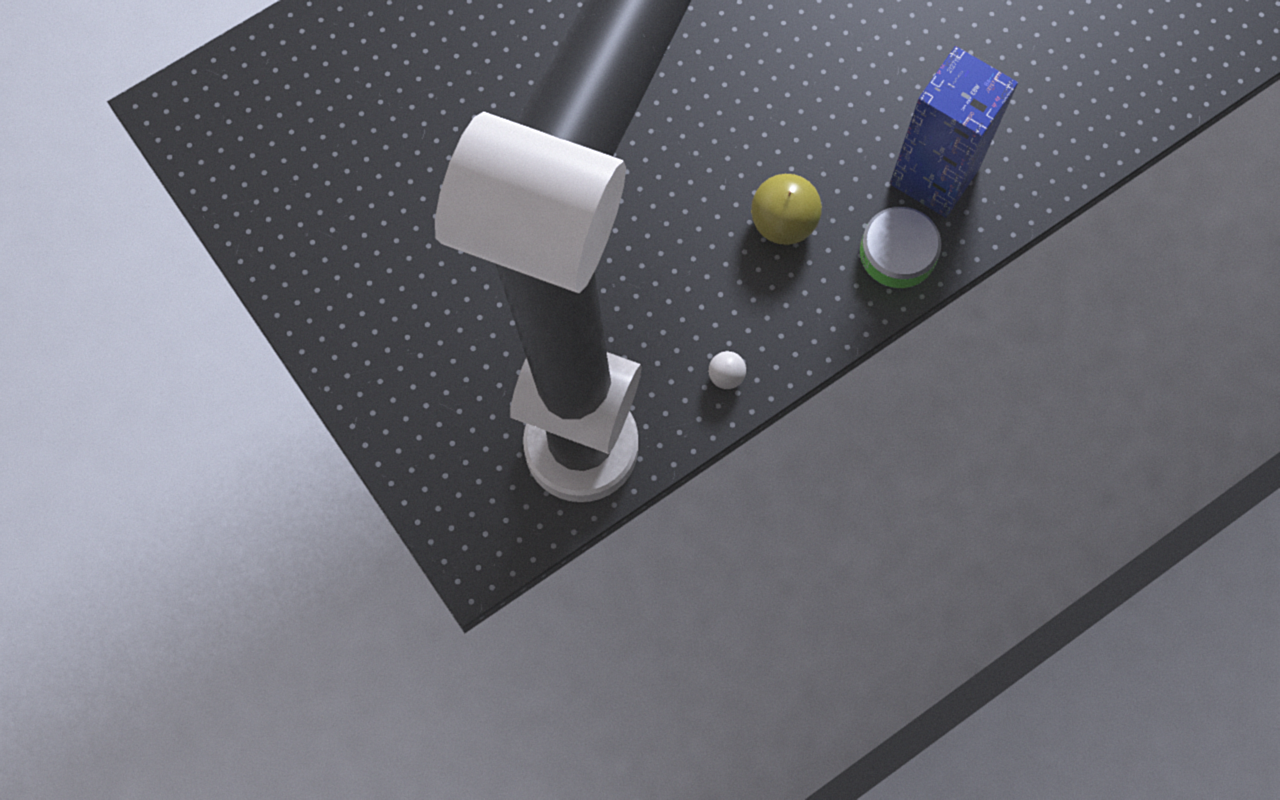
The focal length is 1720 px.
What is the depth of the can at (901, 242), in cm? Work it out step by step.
Real size ≈ 9.0 cm
Opposite edges: (887, 285), (913, 209)
Apparent size = √((913 - 887)² + (285 - 209)²) = 80 px
Distance from the camera = focal length × real size / apparent size = 1720 × 9.0 / 80 = 193.5 cm
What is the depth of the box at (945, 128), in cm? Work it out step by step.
Real size ≈ 9.0 cm
Opposite edges: (914, 110), (986, 152)
Apparent size = √((986 - 914)² + (152 - 110)²) = 83 px
Distance from the camera = focal length × real size / apparent size = 1720 × 9.0 / 83 = 186.5 cm
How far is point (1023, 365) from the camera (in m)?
2.84
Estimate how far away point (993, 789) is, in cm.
263.4
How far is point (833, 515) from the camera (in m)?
2.76
